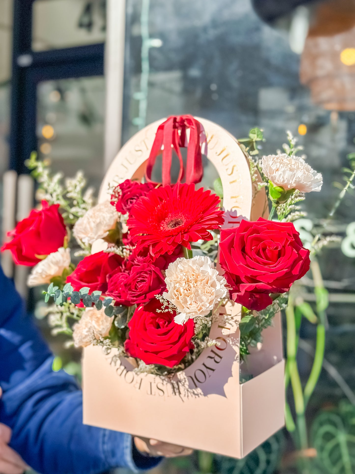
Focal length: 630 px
1. depth of the red ribbon bow
(in inches) Tell me briefly.
28.4 inches from the camera.
2. Tell me how far into the scene the spot at pixel (200, 341) sits, measured from the camera. (in inches) Tell me briefly.
26.9 inches or so.
3. what is distance between the flower gift bag at (174, 312) and the red ribbon bow at (175, 141)
(in inches) Tell me briefly.
Just about 7.9 inches.
4. How far does the small white flower sprig at (289, 175) lie from the point of view of this shot? (in inches) Tell me briefly.
Estimated at 24.1 inches.
5. Is it more than 14 inches from the camera to the flower gift bag?
yes
6. Find the depth of the cream carnation at (193, 287). (in inches) Tell me briefly.
23.8 inches, roughly.
